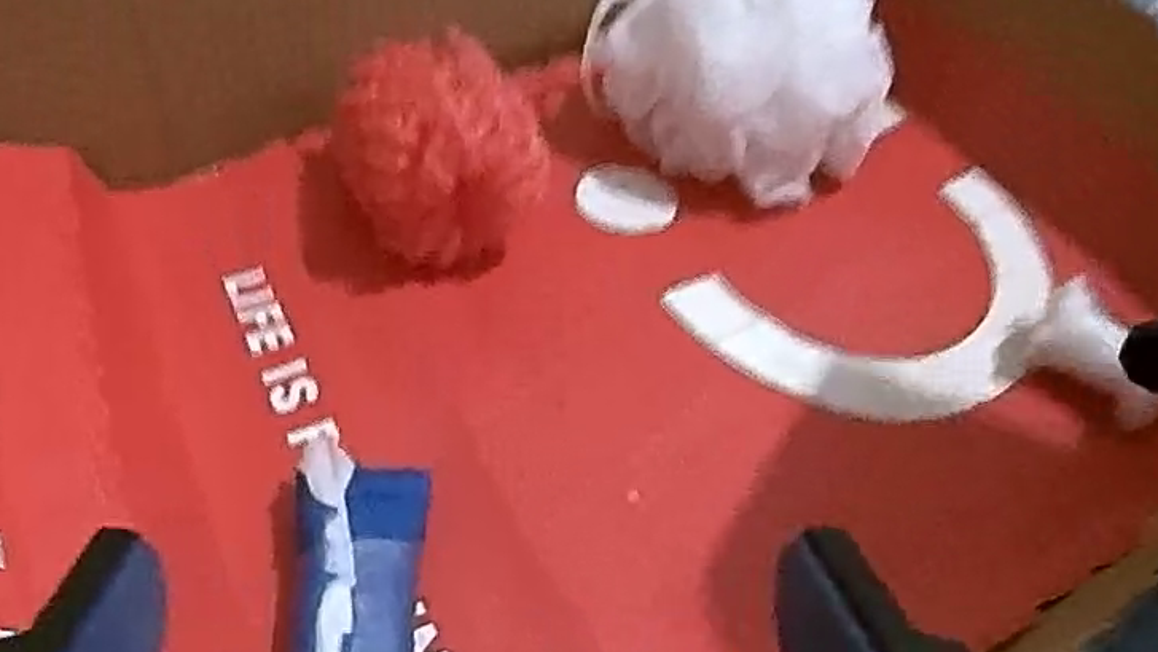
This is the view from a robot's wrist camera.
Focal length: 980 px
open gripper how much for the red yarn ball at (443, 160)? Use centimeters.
5.6 centimeters.
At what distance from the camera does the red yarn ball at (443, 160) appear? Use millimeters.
251 millimeters.
